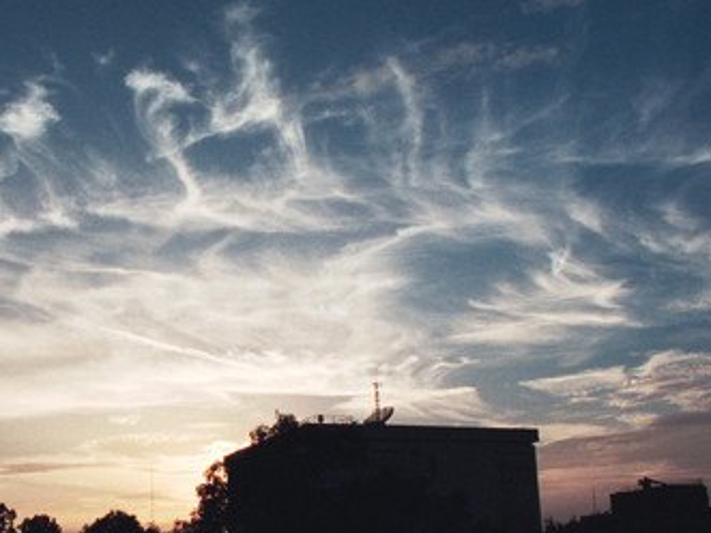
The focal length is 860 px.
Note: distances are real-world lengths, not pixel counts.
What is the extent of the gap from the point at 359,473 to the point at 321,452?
2.96m

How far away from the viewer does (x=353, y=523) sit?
137 ft

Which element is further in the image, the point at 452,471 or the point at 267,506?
the point at 452,471

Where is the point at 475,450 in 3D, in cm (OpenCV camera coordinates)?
(1067, 1701, 8023)

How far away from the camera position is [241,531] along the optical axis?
152 ft

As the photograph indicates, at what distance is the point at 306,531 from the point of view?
42.1m

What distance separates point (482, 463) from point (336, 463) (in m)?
35.0

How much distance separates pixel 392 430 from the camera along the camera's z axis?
254 feet

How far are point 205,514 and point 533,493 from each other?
37493mm

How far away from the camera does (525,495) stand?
80577 mm

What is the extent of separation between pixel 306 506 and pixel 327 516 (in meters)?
1.63

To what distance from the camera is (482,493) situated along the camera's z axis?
258 ft

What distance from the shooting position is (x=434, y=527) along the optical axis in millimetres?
44193

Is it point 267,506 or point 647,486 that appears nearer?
point 267,506

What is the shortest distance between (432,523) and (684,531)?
20694 millimetres

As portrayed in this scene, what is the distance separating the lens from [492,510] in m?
78.1

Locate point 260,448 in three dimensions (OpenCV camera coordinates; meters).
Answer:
(-5.83, 11.11, 51.63)

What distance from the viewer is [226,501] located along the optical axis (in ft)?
179

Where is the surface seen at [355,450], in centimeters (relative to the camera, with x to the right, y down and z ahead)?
(-16, 1097, 5099)

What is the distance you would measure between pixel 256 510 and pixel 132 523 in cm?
1104
